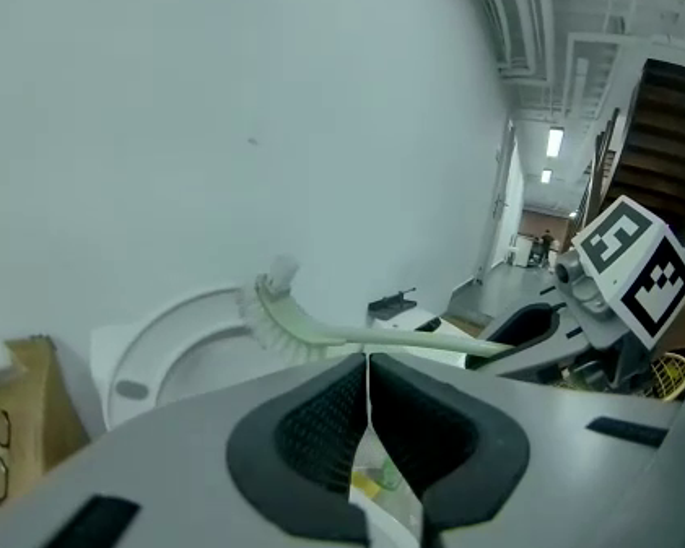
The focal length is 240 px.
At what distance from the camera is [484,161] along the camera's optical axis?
176.6cm

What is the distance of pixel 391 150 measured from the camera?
807mm

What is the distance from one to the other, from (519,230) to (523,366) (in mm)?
6287

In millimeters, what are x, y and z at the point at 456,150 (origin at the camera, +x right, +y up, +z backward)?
(681, 733, -1254)

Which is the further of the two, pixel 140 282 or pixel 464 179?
pixel 464 179

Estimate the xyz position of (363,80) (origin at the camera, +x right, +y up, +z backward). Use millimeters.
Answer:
(55, 581, -599)

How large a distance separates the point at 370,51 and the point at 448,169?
87.2 centimetres

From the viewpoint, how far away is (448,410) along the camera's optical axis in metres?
0.068

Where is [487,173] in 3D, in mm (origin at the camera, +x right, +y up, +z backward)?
(1352, 919, -1929)

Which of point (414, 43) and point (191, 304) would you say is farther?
point (414, 43)

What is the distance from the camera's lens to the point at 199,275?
47.8cm

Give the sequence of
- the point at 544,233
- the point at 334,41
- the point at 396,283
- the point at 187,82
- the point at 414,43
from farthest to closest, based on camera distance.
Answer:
the point at 544,233, the point at 396,283, the point at 414,43, the point at 334,41, the point at 187,82

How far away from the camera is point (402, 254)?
111.1 centimetres

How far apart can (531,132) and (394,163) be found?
3516 mm

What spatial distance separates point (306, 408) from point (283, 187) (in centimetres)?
55.3

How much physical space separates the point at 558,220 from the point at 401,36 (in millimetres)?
5826

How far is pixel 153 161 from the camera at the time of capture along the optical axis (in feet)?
1.122

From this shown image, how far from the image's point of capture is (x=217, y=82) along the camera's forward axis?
35.5 centimetres

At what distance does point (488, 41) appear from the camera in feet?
3.933

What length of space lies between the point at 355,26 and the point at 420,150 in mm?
587

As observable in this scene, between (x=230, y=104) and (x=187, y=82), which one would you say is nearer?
(x=187, y=82)

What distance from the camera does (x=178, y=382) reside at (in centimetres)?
28.4

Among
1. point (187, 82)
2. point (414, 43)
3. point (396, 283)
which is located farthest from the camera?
point (396, 283)
